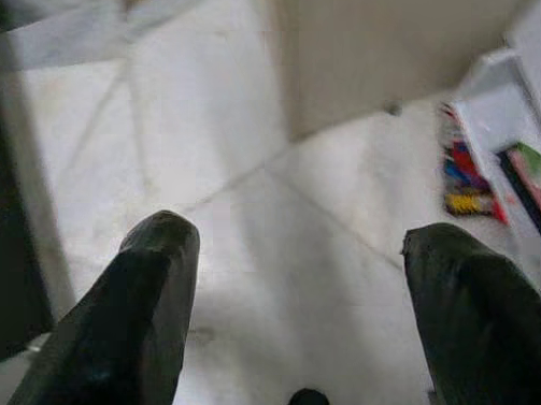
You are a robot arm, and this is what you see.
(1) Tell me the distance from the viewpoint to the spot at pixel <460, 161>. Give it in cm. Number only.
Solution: 64.0
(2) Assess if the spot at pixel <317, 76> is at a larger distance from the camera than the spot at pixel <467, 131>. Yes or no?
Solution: No
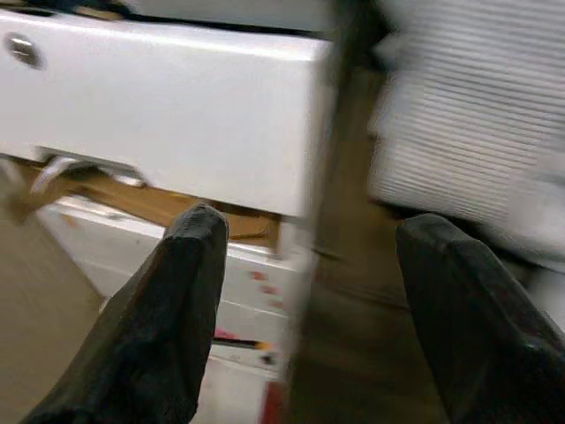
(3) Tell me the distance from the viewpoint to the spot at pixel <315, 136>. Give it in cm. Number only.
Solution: 24.9
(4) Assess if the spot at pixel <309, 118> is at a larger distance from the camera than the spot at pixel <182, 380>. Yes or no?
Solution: Yes
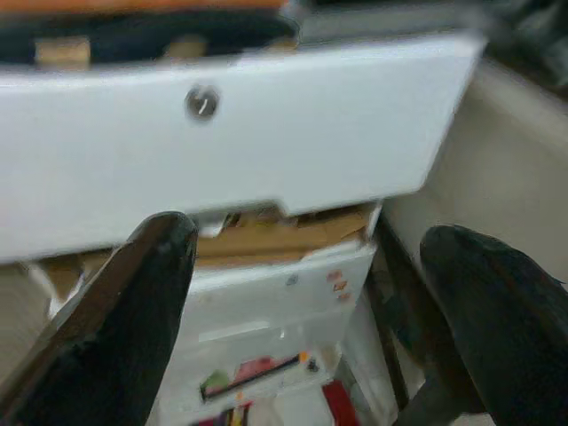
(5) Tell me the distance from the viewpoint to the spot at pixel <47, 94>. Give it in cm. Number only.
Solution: 21.7
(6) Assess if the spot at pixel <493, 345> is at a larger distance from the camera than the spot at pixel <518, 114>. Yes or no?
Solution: No
